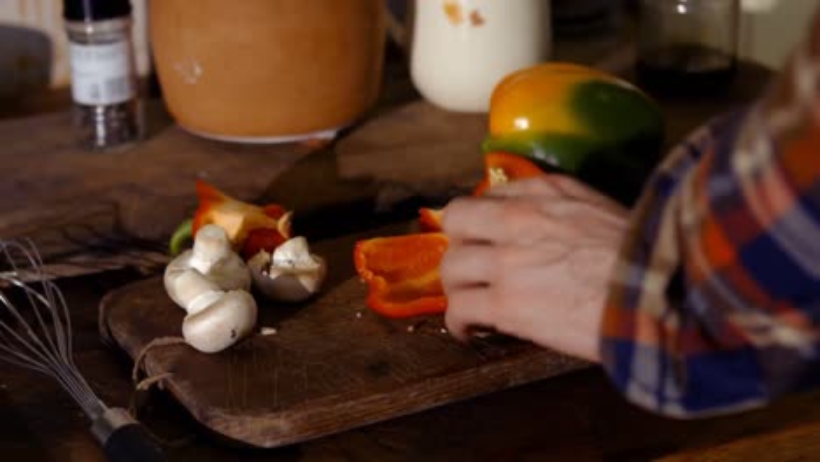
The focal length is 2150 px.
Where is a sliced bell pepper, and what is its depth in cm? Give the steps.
Position in the image: (235, 221)
Endpoints: (183, 223), (289, 230)
Size in pixels = √((289 − 183)² + (230 − 223)²) = 106 px
True size ≈ 7.5 cm
Depth = focal length × true size / size in pixels = 2150 × 7.5 / 106 = 152.1 cm
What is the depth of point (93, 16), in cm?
167.9
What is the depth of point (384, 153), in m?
1.73
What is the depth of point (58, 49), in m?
1.93
